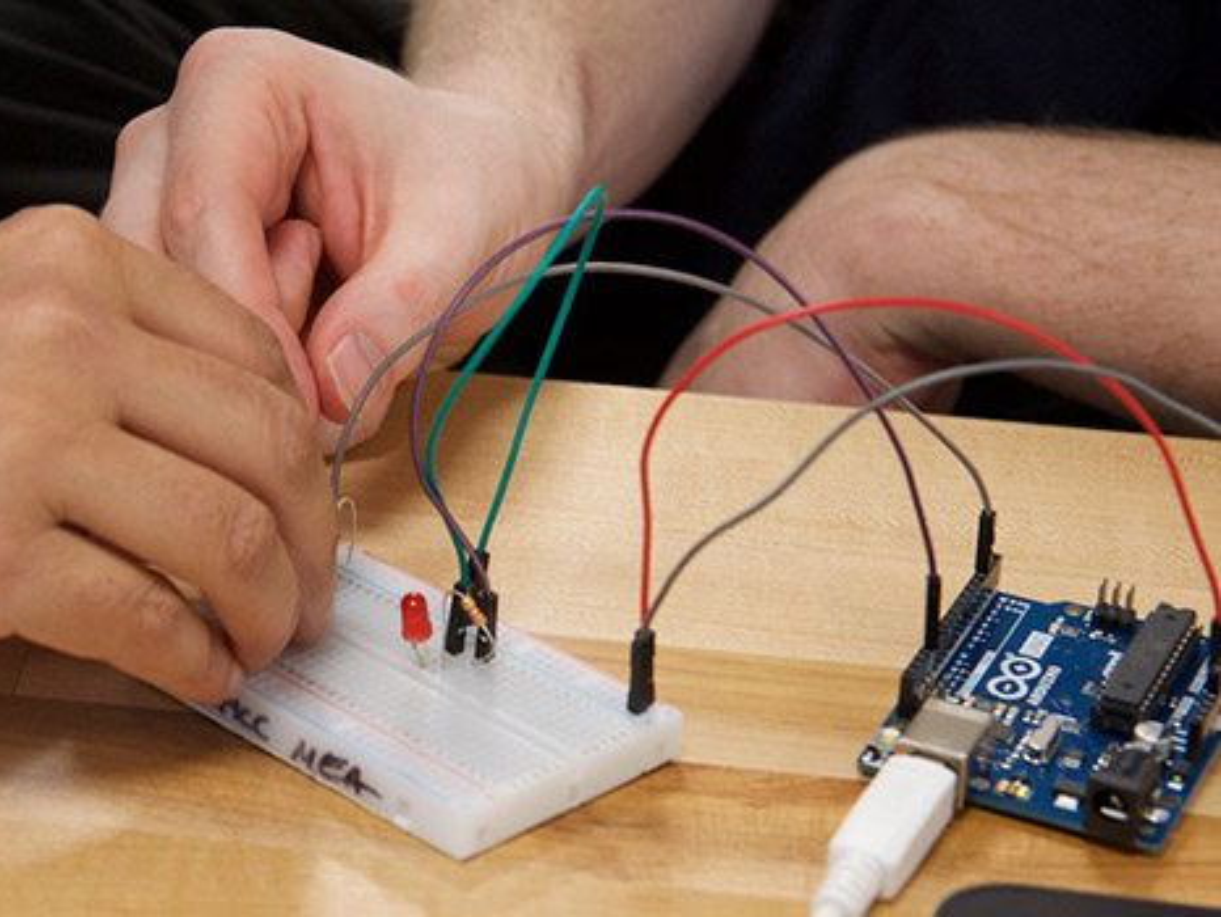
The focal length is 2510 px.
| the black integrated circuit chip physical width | 0.9 centimeters |
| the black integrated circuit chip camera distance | 40.8 centimeters |
